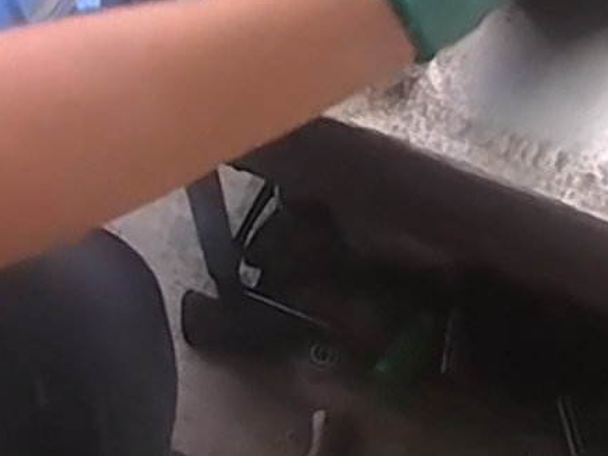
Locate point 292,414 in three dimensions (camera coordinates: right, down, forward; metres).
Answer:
(-0.012, 0.201, 0.995)

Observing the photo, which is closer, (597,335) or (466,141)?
(466,141)

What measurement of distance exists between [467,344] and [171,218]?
38.7cm

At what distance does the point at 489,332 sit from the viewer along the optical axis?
3.188 ft

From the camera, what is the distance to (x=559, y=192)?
2.045 ft

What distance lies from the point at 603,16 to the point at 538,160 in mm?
147

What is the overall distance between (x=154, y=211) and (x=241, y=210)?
0.347 ft

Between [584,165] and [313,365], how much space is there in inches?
18.26

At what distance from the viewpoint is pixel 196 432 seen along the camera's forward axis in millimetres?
1003

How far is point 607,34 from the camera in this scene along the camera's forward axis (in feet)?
2.269

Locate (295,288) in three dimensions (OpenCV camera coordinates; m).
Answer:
(-0.009, 0.069, 1.051)

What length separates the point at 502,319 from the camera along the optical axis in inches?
38.07

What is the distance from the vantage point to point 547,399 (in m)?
0.939

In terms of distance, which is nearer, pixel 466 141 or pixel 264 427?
pixel 466 141

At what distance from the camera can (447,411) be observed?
0.965 meters

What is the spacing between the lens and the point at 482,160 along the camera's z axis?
0.635 m

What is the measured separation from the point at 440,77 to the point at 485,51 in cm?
4.6

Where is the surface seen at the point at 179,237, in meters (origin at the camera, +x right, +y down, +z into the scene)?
(-0.146, 0.011, 1.107)

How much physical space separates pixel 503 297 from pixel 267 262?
0.265 m

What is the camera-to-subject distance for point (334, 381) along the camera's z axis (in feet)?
3.271

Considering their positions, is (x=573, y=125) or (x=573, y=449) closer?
(x=573, y=125)
